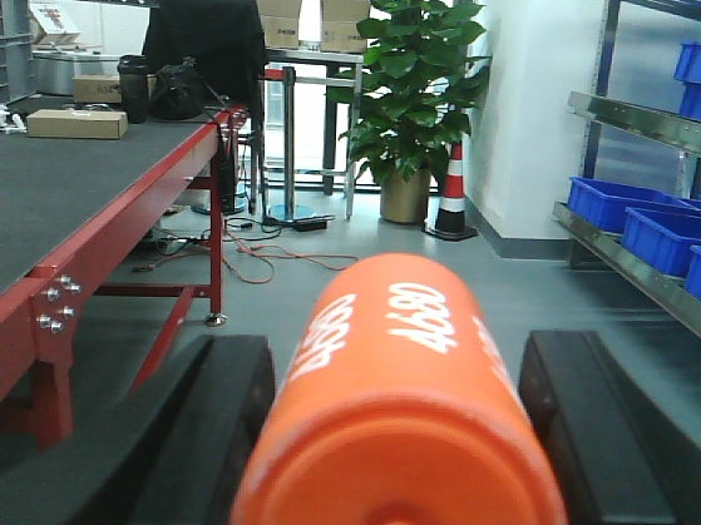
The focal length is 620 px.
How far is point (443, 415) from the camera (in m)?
0.083
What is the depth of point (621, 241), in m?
2.451
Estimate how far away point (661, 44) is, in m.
2.824
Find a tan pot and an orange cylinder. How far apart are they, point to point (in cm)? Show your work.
Tan pot: at (405, 198), depth ≈ 332.4 cm
Orange cylinder: at (396, 425), depth ≈ 8.2 cm
Gap in the image plane ≈ 10.3 cm
Depth gap = 332.4 - 8.2 = 324.2 cm
Total distance = sqrt(gap in the image plane^2 + depth gap^2) = sqrt(10.3^2 + 324.2^2) = 324.4 cm
